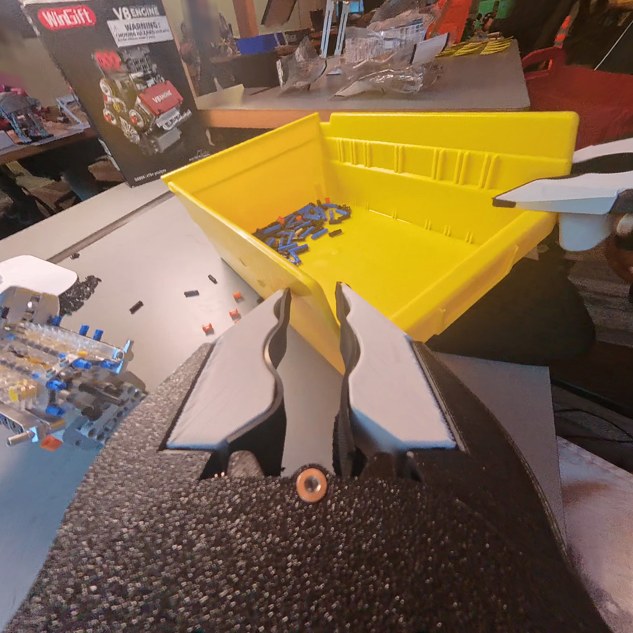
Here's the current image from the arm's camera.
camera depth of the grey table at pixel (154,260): 35.9 cm
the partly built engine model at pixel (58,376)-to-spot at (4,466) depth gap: 3.1 cm
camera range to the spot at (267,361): 8.7 cm
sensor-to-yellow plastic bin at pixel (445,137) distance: 23.1 cm
